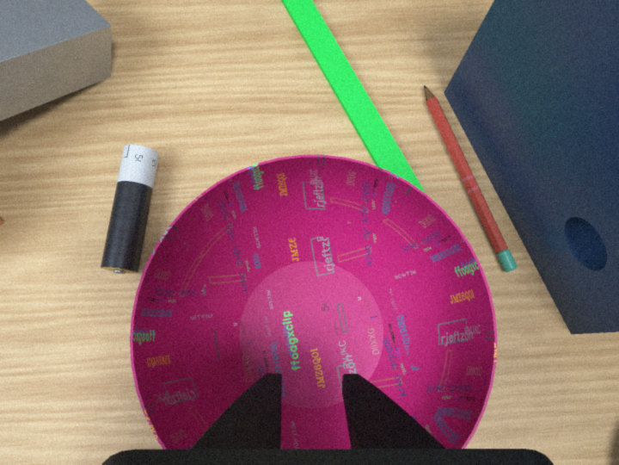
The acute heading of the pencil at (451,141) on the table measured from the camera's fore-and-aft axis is 24 deg.
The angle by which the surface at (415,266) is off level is 59 deg.
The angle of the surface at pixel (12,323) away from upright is 90 deg.
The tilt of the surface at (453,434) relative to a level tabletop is 85 deg.
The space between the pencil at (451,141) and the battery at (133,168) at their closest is 15cm.
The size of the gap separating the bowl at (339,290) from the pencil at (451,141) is 5cm.
